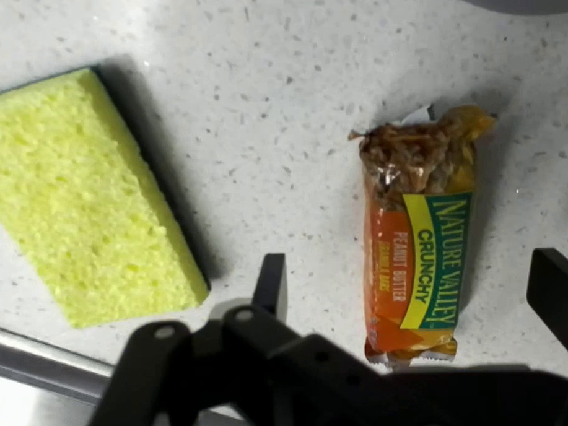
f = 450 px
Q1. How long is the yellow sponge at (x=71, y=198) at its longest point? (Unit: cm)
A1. 10.7 cm

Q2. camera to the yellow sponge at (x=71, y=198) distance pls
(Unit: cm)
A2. 18.3 cm

